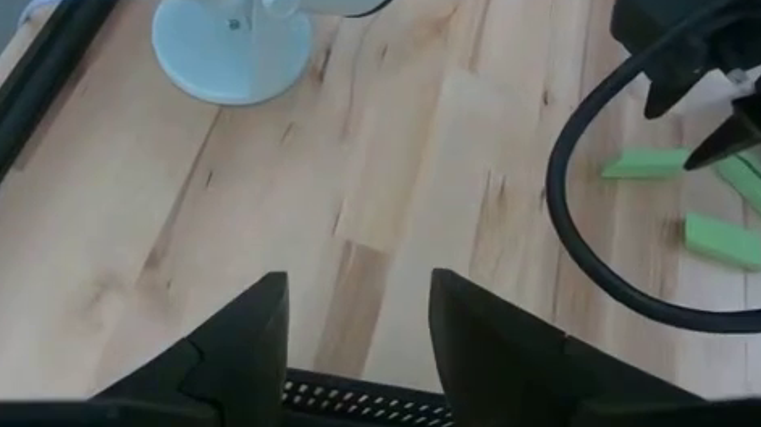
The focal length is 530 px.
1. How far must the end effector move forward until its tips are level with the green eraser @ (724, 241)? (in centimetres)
20.6 centimetres.
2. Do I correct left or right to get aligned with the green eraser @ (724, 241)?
Right.
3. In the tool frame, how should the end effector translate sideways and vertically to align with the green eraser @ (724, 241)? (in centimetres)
25.0 centimetres right / 8.4 centimetres down.
